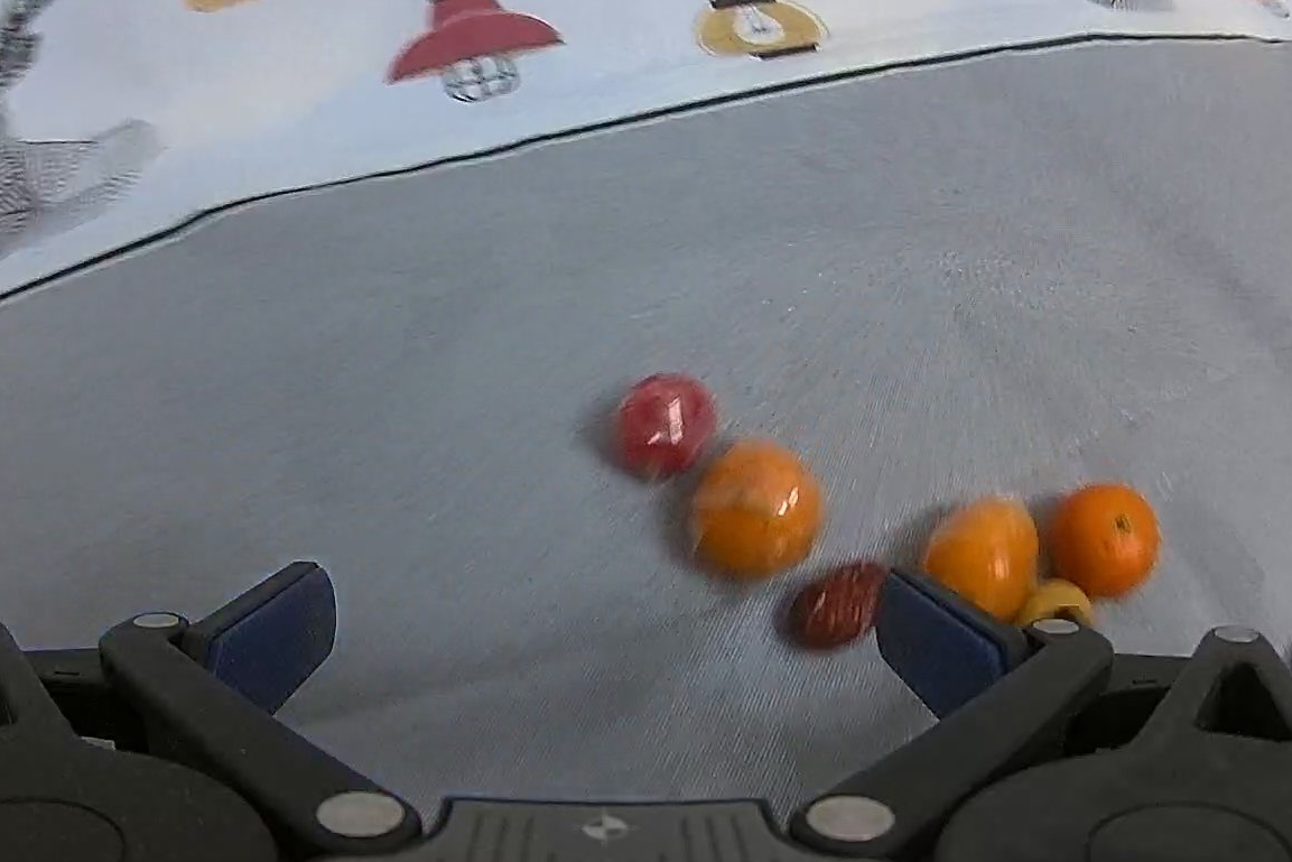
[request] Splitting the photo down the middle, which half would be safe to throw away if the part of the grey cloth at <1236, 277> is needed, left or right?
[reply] Left
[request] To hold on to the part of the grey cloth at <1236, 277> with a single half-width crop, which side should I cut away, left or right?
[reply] Left
